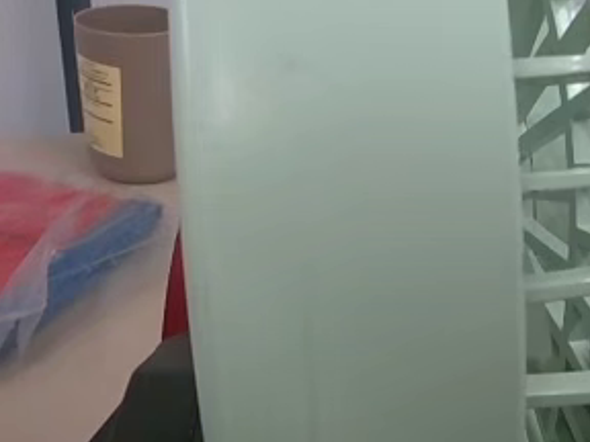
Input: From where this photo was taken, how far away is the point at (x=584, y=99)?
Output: around 7 centimeters
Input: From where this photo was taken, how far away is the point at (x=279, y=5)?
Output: around 6 centimeters
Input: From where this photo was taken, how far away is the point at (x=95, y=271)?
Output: around 41 centimeters
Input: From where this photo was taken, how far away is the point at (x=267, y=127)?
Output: around 6 centimeters
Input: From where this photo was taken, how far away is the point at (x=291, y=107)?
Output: around 6 centimeters
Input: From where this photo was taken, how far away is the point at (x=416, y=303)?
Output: around 6 centimeters
